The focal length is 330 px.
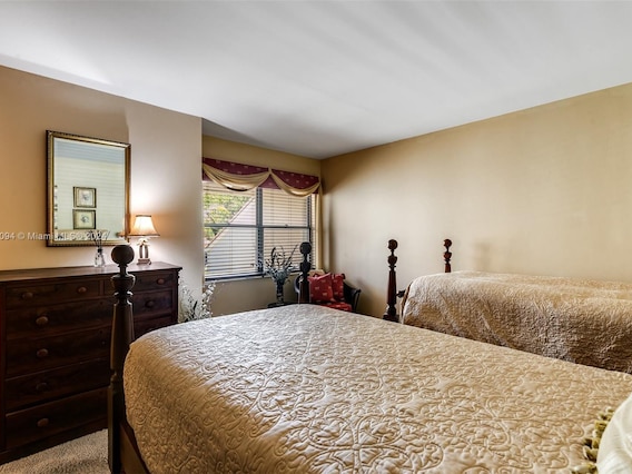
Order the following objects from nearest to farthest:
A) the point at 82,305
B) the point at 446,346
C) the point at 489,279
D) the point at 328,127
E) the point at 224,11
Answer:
1. the point at 446,346
2. the point at 224,11
3. the point at 82,305
4. the point at 489,279
5. the point at 328,127

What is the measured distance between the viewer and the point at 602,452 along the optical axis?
2.04 feet

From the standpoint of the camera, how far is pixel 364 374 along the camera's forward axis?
3.86ft

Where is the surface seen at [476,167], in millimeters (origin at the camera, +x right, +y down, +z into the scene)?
(1676, -725, 3460)

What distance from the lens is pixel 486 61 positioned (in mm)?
2252

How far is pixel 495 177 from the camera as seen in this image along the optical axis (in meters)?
3.33

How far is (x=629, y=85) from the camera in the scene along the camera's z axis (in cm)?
259

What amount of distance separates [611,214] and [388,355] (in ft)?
8.49

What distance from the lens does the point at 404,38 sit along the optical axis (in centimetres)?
200

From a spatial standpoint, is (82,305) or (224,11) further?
(82,305)

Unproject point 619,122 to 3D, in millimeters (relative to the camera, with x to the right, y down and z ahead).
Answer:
(2426, -913, 2641)

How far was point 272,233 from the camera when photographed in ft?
15.0

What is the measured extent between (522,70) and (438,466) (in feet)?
8.73

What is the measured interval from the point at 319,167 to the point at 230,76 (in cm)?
275

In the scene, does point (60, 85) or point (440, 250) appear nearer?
point (60, 85)

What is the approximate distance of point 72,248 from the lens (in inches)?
101

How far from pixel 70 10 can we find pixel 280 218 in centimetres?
317

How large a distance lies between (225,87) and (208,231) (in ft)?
5.98

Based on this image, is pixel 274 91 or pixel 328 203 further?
pixel 328 203

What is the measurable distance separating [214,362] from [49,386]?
161 centimetres

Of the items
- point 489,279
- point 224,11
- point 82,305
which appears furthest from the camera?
point 489,279

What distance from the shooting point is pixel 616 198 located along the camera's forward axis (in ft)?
8.75

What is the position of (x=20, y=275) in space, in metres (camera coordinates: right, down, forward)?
(-1.88, 0.24, 2.15)
